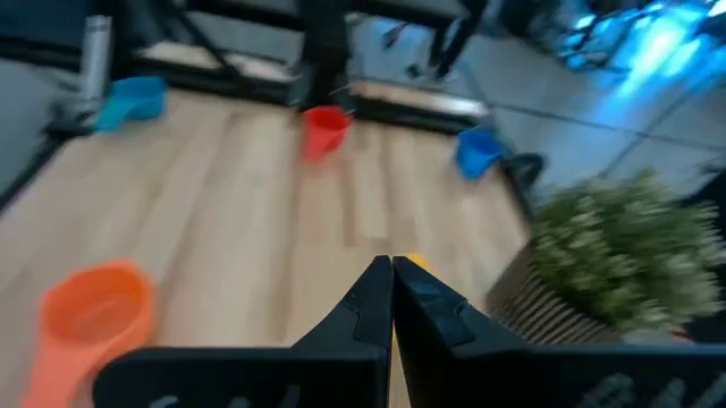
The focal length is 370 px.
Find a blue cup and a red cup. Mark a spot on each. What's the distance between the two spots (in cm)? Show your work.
Blue cup: pixel (478, 149), depth ≈ 70.9 cm
Red cup: pixel (326, 118), depth ≈ 66.3 cm
Difference across the image ≈ 29.3 cm
Depth difference = 70.9 - 66.3 = 4.6 cm
Total distance = sqrt(difference across the image^2 + depth difference^2) = sqrt(29.3^2 + 4.6^2) = 29.7 cm
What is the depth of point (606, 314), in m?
0.339
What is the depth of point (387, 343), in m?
0.060
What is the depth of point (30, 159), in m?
0.487
